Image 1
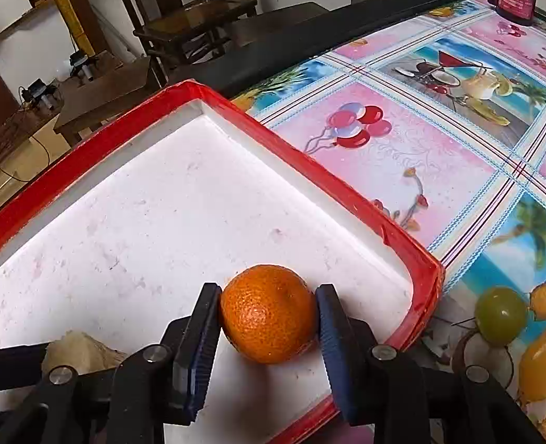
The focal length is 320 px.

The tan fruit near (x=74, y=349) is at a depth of 97 millimeters.
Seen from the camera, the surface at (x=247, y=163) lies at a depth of 187 millimeters.
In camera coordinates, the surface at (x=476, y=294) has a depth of 126 millimeters.
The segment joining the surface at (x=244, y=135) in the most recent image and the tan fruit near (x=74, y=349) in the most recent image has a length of 145 millimeters.
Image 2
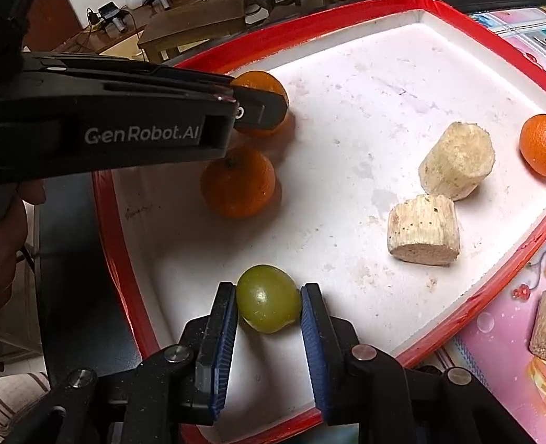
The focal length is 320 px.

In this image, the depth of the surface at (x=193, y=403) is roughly 67 millimeters.
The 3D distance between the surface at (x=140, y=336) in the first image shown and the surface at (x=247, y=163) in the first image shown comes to 113 millimeters.
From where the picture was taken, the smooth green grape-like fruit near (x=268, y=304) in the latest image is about 113 millimeters away.
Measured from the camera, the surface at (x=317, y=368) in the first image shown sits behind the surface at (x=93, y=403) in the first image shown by 57 millimeters.
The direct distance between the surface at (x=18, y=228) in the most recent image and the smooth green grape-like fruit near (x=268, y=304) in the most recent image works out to 101 millimeters.
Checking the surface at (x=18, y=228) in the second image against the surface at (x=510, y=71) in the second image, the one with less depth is the surface at (x=18, y=228) in the second image.
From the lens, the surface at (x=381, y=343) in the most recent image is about 121 millimeters away.
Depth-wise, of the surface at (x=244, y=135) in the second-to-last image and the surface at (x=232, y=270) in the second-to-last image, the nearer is the surface at (x=232, y=270) in the second-to-last image.
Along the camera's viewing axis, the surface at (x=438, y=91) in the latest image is 187 millimeters out.
